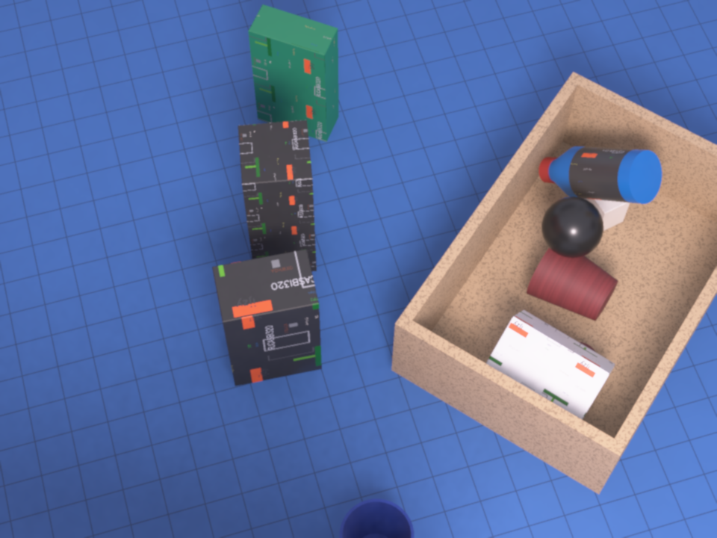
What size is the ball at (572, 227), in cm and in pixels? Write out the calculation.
Physical size ≈ 6.5 cm
Edge pixels: (572, 196), (572, 258)
Size in pixels = 258 − 196 = 62 px
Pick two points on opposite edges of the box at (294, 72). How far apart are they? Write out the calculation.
Physical size ≈ 10.0 cm
Edge pixels: (252, 73), (337, 72)
Size in pixels = √((337 − 252)² + (73 − 72)²) = 85 px
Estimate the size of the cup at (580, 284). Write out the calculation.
Physical size ≈ 8.5 cm
Edge pixels: (537, 267), (610, 296)
Size in pixels = √((610 − 537)² + (296 − 267)²) = 79 px
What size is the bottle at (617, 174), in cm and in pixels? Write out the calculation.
Physical size ≈ 14.4 cm
Edge pixels: (539, 168), (661, 178)
Size in pixels = √((661 − 539)² + (178 − 168)²) = 122 px
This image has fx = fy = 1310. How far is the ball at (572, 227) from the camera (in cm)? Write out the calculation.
Distance = focal length × physical size ÷ size in pixels = 1310 × 6.5 ÷ 62 = 137.3 cm
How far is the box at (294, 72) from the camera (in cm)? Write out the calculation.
Distance = focal length × physical size ÷ size in pixels = 1310 × 10.0 ÷ 85 = 154.1 cm
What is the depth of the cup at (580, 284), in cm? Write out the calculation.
Distance = focal length × physical size ÷ size in pixels = 1310 × 8.5 ÷ 79 = 140.9 cm
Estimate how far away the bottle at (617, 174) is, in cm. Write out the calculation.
Distance = focal length × physical size ÷ size in pixels = 1310 × 14.4 ÷ 122 = 154.6 cm
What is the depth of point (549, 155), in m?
1.554
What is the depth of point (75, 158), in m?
1.573
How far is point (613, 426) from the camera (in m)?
1.415
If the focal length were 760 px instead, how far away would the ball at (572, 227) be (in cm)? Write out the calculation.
Distance = focal length × physical size ÷ size in pixels = 760 × 6.5 ÷ 62 = 79.7 cm
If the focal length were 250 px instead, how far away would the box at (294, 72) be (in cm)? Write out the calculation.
Distance = focal length × physical size ÷ size in pixels = 250 × 10.0 ÷ 85 = 29.4 cm
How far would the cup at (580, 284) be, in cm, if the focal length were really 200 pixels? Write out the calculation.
Distance = focal length × physical size ÷ size in pixels = 200 × 8.5 ÷ 79 = 21.5 cm
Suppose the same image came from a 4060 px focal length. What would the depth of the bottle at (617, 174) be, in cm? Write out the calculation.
Distance = focal length × physical size ÷ size in pixels = 4060 × 14.4 ÷ 122 = 479.2 cm
